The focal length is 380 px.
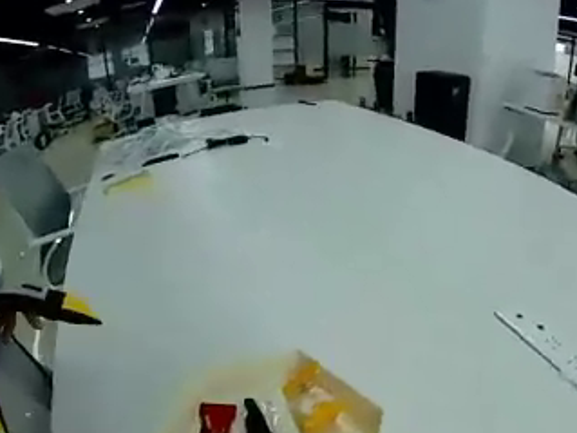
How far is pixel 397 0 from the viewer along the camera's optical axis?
3.18 metres

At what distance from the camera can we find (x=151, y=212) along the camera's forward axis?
0.82m

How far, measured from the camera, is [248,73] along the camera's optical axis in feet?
20.23

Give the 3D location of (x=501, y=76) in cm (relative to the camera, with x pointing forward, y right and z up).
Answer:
(254.6, 159.3, 119.5)

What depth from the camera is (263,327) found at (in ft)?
1.52

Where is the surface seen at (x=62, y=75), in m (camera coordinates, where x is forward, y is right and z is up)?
(5.517, -3.946, 2.658)

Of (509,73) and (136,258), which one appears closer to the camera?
(136,258)

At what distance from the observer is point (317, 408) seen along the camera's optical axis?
31.5 cm

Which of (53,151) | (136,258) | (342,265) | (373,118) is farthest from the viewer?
(53,151)

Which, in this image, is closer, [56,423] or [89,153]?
[56,423]

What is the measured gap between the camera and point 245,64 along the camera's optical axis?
6109 mm

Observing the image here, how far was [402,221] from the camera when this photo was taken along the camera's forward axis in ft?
2.27

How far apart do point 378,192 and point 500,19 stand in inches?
100.01

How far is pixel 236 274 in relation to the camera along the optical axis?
1.878 feet

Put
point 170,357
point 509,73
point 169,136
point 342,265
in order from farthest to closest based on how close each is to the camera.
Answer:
point 509,73
point 169,136
point 342,265
point 170,357

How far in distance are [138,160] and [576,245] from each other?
1.23m

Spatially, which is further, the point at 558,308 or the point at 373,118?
the point at 373,118

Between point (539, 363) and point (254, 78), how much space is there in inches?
254.27

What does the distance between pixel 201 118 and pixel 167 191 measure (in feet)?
3.11

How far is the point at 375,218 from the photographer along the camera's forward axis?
70.9cm

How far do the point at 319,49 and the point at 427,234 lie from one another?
20.722 feet

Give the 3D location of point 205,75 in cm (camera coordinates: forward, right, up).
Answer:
(589.8, -139.3, 235.1)

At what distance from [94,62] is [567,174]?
6803mm
